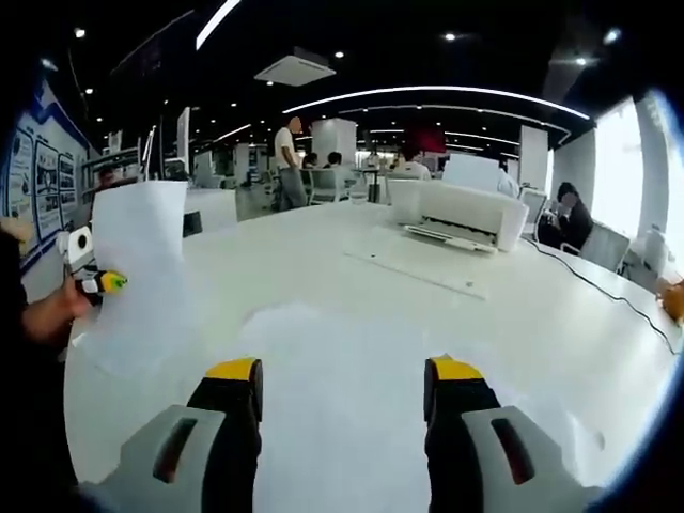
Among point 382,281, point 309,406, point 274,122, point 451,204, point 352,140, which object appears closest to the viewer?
point 309,406

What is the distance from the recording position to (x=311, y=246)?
0.508 metres

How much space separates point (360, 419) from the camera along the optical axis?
147 millimetres

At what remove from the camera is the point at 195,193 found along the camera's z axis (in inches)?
79.38

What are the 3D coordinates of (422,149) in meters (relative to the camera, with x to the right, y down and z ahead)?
(1.084, -1.500, 2.654)

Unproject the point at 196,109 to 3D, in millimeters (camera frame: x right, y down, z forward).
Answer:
(-3224, -3307, 3325)

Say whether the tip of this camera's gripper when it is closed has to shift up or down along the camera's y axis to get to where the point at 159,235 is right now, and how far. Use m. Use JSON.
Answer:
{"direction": "up", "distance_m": 0.086}

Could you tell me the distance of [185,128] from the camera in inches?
90.53

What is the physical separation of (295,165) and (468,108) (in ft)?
13.518

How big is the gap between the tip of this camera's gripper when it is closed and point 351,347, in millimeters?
106

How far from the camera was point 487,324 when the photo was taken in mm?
250

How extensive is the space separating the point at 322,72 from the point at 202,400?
3.747 meters

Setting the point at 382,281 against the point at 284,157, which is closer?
the point at 382,281

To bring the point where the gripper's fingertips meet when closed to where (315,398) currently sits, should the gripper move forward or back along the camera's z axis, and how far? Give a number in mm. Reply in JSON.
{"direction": "forward", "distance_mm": 39}

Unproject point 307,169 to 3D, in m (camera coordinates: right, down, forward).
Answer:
(-0.530, -1.352, 3.154)

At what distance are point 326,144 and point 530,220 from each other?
538.4 centimetres

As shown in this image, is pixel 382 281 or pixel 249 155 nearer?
pixel 382 281

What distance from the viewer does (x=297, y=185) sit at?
9.888 ft

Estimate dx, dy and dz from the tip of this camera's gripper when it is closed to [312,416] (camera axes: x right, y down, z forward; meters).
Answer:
(-0.036, 0.071, 0.021)

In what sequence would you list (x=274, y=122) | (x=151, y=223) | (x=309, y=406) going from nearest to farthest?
(x=309, y=406)
(x=151, y=223)
(x=274, y=122)

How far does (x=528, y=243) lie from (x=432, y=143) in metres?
2.659

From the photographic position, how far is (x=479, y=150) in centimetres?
455.4

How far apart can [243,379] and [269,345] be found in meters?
0.156

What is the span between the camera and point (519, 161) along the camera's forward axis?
11.832 ft

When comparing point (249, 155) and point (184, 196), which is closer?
point (184, 196)

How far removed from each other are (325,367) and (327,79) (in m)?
4.708

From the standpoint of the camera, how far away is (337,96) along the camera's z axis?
3.861 metres
